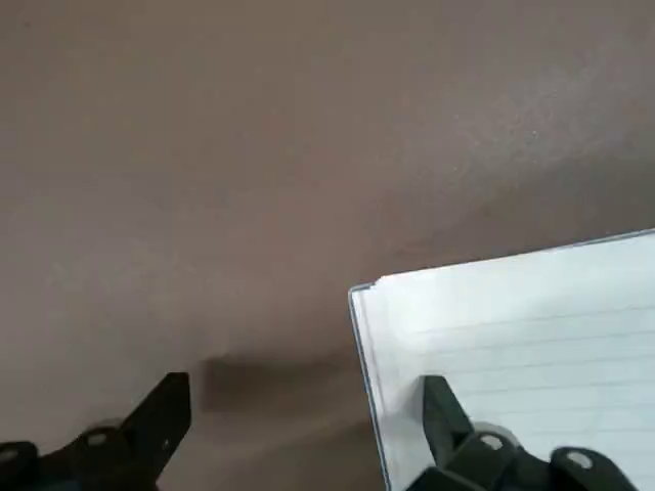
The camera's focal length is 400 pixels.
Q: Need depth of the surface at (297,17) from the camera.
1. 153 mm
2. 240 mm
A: 1
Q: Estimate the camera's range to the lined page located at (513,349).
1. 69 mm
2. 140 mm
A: 2
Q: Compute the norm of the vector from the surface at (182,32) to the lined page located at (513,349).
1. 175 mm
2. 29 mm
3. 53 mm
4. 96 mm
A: 1
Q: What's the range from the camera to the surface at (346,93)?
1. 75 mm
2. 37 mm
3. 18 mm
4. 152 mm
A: 4
